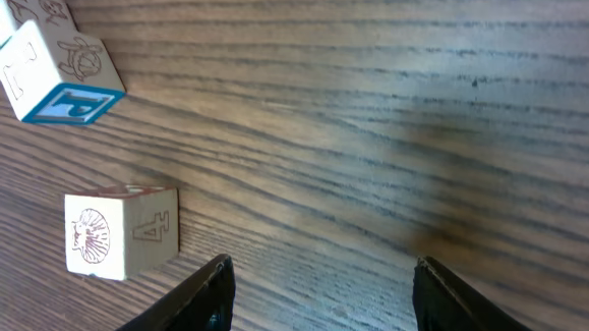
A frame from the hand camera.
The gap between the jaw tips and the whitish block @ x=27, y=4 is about 17cm.
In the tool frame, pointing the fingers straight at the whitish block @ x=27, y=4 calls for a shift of 13cm left and 7cm up.
